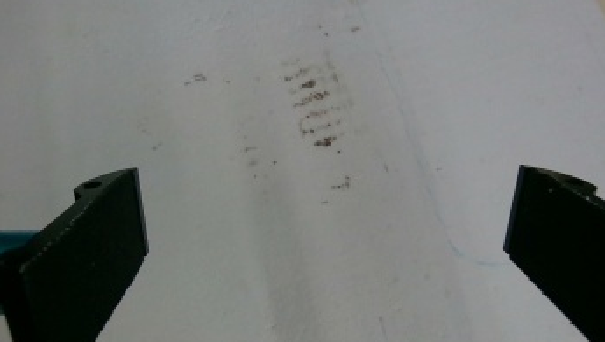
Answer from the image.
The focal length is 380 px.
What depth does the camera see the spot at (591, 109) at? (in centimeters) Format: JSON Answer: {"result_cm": 30.5}
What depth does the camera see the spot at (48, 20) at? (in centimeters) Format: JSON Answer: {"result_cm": 26.8}
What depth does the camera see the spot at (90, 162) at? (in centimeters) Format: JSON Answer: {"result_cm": 25.2}
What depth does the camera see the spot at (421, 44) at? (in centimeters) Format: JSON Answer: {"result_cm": 29.9}
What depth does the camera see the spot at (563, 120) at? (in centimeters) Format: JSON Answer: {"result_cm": 30.0}
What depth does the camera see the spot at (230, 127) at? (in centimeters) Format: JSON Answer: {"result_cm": 26.9}
